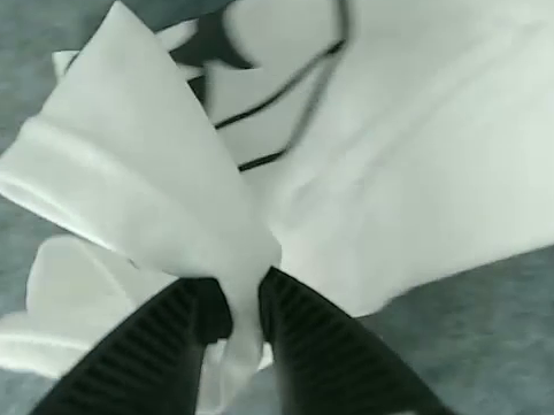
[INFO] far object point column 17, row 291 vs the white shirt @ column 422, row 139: point column 17, row 291
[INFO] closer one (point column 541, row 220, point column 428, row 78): point column 428, row 78
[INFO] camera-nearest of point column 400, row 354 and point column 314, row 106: point column 314, row 106
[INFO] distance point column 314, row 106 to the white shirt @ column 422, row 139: 42 millimeters
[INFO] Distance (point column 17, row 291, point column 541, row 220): 224 millimeters
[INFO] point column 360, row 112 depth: 187 millimeters
